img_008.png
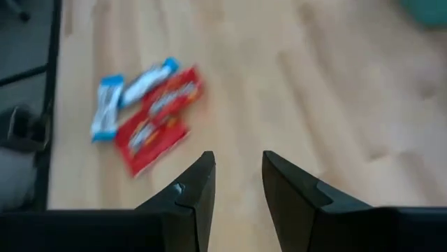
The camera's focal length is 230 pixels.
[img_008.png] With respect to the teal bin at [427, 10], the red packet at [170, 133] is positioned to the left in the frame.
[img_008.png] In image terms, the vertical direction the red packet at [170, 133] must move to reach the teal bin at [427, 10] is up.
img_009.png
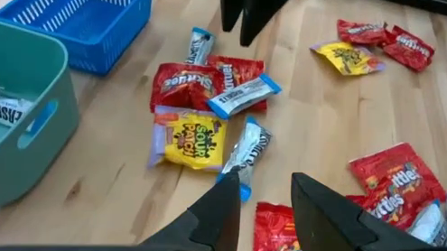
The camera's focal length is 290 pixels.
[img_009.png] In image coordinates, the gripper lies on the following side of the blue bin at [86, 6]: right.
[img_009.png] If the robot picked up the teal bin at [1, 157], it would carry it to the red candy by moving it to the right in the frame.
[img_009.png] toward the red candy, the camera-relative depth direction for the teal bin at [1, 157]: farther
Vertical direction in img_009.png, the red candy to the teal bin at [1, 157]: down.
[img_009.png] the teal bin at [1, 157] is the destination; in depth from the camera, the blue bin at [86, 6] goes closer
